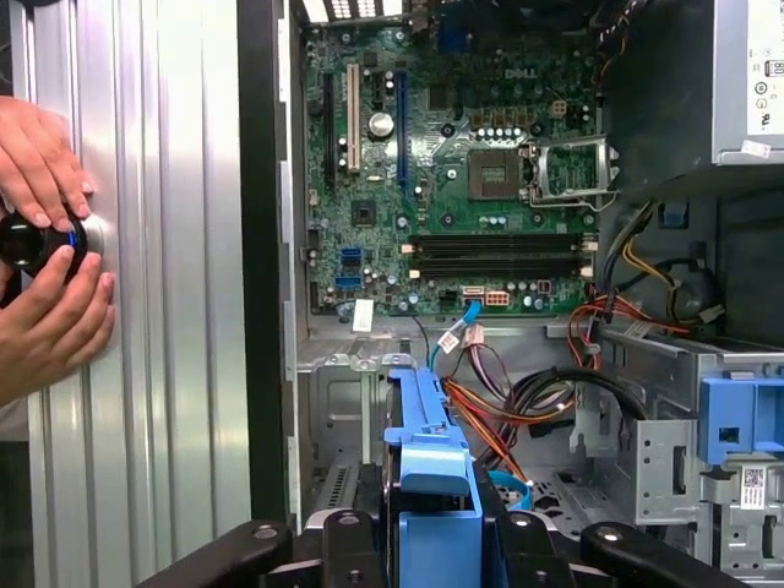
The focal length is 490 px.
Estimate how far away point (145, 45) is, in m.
0.426
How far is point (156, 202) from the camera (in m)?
0.433
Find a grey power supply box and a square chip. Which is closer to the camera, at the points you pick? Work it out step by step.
Grey power supply box: at (692, 85), depth ≈ 28.1 cm
Square chip: at (494, 168), depth ≈ 40.4 cm
Depths: 28.1 < 40.4
Closer to the camera: grey power supply box
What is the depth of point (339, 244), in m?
0.411
